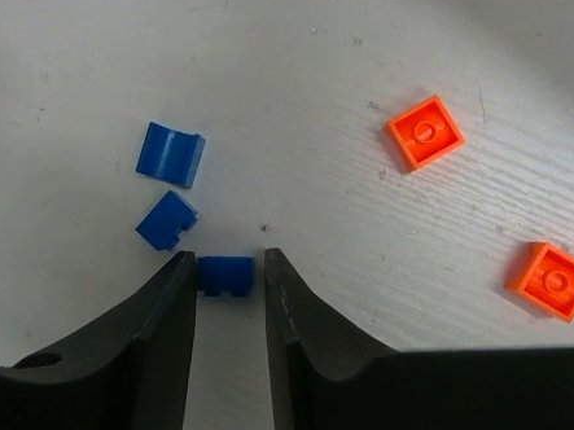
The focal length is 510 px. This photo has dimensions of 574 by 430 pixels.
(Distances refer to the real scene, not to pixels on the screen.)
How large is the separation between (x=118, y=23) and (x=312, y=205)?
84mm

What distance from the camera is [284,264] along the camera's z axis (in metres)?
0.130

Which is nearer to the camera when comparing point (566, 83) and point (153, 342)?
point (153, 342)

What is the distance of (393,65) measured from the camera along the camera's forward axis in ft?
0.503

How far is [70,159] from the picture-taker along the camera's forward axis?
0.157 m

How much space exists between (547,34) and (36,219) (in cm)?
16.4

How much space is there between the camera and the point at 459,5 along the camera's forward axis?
15.3 centimetres

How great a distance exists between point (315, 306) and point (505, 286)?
0.246 ft

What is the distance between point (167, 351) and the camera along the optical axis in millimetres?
99

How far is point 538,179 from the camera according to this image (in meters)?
0.151

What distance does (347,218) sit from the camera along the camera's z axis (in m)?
0.153

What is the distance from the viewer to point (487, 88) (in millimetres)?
152

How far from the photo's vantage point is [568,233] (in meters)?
0.150

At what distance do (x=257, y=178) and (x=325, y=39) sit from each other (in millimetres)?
47

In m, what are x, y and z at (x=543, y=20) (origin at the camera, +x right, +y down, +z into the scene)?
(0.074, -0.057, 0.152)

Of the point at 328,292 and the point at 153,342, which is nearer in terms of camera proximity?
the point at 153,342

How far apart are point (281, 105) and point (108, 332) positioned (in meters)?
0.092

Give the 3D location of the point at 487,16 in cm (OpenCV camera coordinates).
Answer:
(5.9, -5.9, 15.3)

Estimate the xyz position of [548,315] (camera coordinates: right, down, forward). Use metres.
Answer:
(0.073, 0.028, 0.150)

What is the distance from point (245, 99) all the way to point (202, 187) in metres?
0.030
